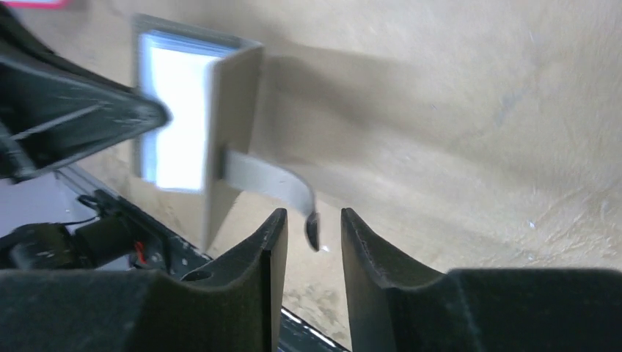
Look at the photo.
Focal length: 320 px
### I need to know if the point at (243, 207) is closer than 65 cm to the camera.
Yes

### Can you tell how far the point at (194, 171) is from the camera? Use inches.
8.3

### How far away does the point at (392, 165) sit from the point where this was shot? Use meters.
0.198

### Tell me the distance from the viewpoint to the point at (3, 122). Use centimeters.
17.3

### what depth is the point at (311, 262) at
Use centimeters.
27.3

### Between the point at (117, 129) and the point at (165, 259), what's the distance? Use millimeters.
287

